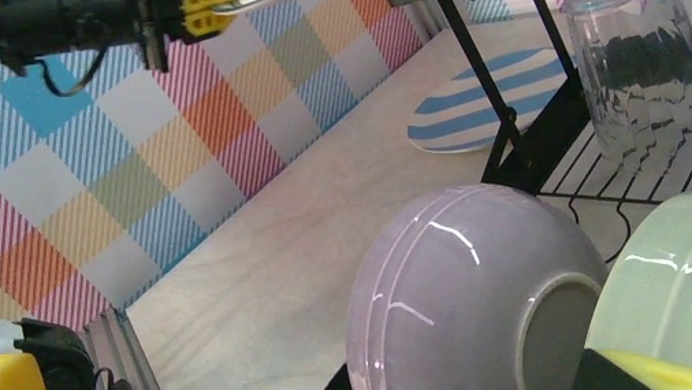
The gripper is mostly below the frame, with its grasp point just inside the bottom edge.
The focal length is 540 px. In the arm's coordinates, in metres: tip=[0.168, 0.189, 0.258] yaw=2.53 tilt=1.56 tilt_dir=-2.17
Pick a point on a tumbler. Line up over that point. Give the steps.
Tumbler: pixel (635, 66)
Spot straight below the gripper: below the image
Offset right in the image ~ 0.178 m
Offset up in the image ~ 0.283 m
Image right, in the arm's axes = (cos(yaw), sin(yaw)) = (cos(2.53), sin(2.53)) = (-0.819, 0.574)
Image up, in the arm's axes = (-sin(yaw), cos(yaw)) = (-0.574, -0.819)
Move = offset right * image right + offset up * image up = 0.178 * (-0.819, 0.574) + 0.283 * (-0.574, -0.819) = (-0.308, -0.130) m
New position = tip + move = (0.168, 0.189) + (-0.308, -0.130) = (-0.140, 0.059) m
Distance to move = sqrt((-0.308)**2 + (-0.130)**2) = 0.334 m
Lined up before moving (within 0.02 m)? 0.334 >= 0.02, so no
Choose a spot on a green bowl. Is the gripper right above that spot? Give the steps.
Green bowl: pixel (676, 271)
Spot straight below the gripper: below the image
Offset right in the image ~ 0.085 m
Offset up in the image ~ 0.071 m
Image right, in the arm's axes = (cos(yaw), sin(yaw)) = (cos(2.53), sin(2.53)) = (-0.819, 0.574)
Image up, in the arm's axes = (-sin(yaw), cos(yaw)) = (-0.574, -0.819)
Move = offset right * image right + offset up * image up = 0.085 * (-0.819, 0.574) + 0.071 * (-0.574, -0.819) = (-0.110, -0.009) m
New position = tip + move = (0.168, 0.189) + (-0.110, -0.009) = (0.058, 0.180) m
Distance to move = sqrt((-0.110)**2 + (-0.009)**2) = 0.110 m
Lined up (within 0.02 m)? 0.110 >= 0.02, so no
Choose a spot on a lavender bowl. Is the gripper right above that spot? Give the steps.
Lavender bowl: pixel (457, 340)
Spot straight below the gripper: below the image
Offset right in the image ~ 0.008 m
Offset up in the image ~ 0.105 m
Image right, in the arm's axes = (cos(yaw), sin(yaw)) = (cos(2.53), sin(2.53)) = (-0.819, 0.574)
Image up, in the arm's axes = (-sin(yaw), cos(yaw)) = (-0.574, -0.819)
Move = offset right * image right + offset up * image up = 0.008 * (-0.819, 0.574) + 0.105 * (-0.574, -0.819) = (-0.067, -0.081) m
New position = tip + move = (0.168, 0.189) + (-0.067, -0.081) = (0.101, 0.108) m
Distance to move = sqrt((-0.067)**2 + (-0.081)**2) = 0.105 m
Lined up (within 0.02 m)? 0.105 >= 0.02, so no
